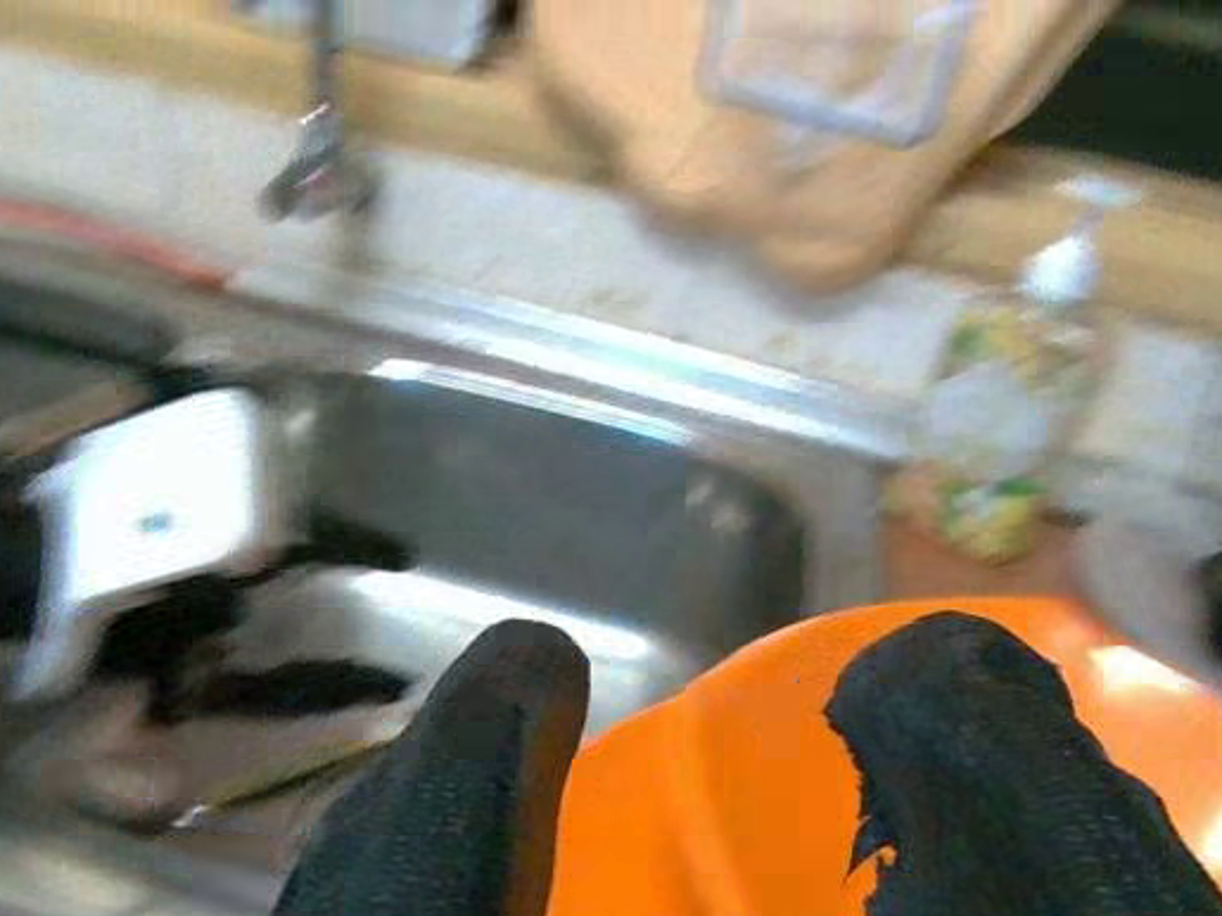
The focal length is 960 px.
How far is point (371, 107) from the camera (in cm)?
61.7
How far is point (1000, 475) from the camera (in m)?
0.481
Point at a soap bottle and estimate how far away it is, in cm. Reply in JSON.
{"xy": [1019, 373], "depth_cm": 46.4}
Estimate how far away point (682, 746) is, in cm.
19.9
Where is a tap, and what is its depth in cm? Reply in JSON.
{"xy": [323, 179], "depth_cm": 57.8}
